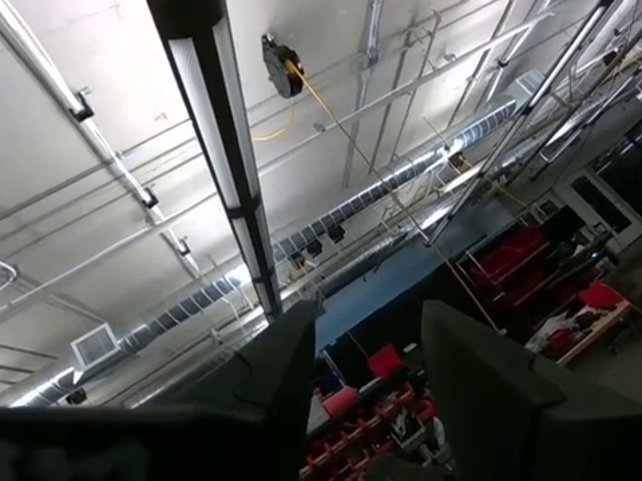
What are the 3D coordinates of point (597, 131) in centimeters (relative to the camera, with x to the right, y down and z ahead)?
(338.6, -133.6, 524.6)

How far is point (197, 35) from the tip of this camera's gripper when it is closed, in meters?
1.330

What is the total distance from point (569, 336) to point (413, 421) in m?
1.021

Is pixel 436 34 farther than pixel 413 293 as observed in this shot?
No

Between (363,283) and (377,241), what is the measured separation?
0.561 m

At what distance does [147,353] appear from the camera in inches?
177.97

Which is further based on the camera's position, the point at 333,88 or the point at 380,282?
the point at 380,282

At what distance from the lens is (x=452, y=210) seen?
18.091ft

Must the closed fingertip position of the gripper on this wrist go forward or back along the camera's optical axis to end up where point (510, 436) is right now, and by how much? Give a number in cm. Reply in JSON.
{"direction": "back", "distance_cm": 4.5}

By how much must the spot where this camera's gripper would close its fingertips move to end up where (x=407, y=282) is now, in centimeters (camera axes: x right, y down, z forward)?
(103.5, 49.1, 513.8)

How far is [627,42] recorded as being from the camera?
4651 millimetres

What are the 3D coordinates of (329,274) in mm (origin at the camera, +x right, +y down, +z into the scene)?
(107, 415, 5278)

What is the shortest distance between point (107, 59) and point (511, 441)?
7.996ft

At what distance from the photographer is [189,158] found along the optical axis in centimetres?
294.6

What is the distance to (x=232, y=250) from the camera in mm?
4289

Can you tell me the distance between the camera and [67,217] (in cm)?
274.1

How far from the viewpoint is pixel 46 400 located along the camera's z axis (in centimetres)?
380.8

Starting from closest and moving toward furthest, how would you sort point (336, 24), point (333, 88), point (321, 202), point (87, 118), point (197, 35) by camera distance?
point (197, 35), point (87, 118), point (336, 24), point (333, 88), point (321, 202)

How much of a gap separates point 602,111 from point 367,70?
351.7 cm

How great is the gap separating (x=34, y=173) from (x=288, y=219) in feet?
8.030

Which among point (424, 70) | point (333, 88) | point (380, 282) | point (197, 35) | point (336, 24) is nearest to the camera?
point (197, 35)

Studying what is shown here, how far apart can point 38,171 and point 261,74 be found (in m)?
1.394

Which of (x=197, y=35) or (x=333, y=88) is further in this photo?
(x=333, y=88)

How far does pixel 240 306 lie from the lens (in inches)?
190.66

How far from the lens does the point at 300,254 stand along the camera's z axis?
4.992 metres

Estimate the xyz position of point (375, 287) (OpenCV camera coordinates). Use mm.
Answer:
(664, 581, 5305)

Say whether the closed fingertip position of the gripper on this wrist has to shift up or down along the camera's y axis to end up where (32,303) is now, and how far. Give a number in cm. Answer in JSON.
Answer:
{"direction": "down", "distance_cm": 43.1}
